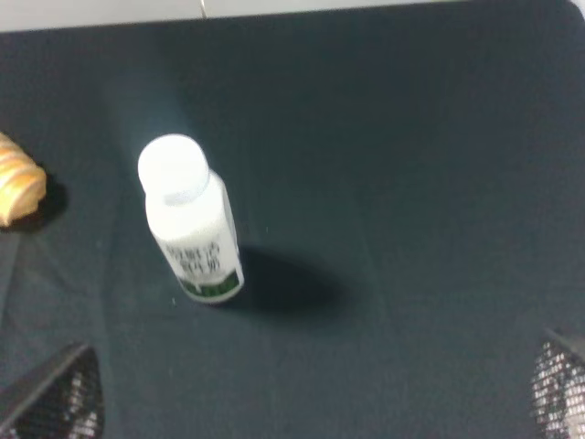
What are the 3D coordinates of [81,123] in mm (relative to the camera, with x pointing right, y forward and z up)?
(-212, 564, 102)

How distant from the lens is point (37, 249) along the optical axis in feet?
1.594

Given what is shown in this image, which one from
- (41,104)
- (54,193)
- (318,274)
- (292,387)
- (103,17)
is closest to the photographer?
(292,387)

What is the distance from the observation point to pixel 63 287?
465mm

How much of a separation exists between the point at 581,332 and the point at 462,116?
0.234m

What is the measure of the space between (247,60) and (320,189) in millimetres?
191

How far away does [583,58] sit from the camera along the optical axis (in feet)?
1.955

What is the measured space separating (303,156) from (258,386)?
0.734ft

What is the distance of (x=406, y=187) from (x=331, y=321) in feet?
0.493

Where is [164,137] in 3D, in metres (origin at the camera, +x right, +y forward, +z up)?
(-0.126, 0.552, 0.085)

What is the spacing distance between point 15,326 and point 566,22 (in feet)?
2.104

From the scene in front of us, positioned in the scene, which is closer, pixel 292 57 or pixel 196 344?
pixel 196 344

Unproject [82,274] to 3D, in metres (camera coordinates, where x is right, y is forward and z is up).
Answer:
(-0.177, 0.471, -0.044)

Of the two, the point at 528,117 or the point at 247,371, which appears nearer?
the point at 247,371

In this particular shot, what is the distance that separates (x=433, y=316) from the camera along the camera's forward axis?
44.4cm

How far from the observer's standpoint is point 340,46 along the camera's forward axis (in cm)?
61.6

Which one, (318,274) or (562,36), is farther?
(562,36)

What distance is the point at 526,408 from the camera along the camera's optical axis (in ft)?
1.327

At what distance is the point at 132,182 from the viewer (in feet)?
1.714

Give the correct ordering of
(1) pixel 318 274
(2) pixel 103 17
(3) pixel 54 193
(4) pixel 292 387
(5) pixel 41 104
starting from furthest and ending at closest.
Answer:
1. (2) pixel 103 17
2. (5) pixel 41 104
3. (3) pixel 54 193
4. (1) pixel 318 274
5. (4) pixel 292 387

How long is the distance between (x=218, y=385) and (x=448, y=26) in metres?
0.465

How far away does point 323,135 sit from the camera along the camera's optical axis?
0.548 m

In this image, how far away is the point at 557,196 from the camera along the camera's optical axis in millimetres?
502
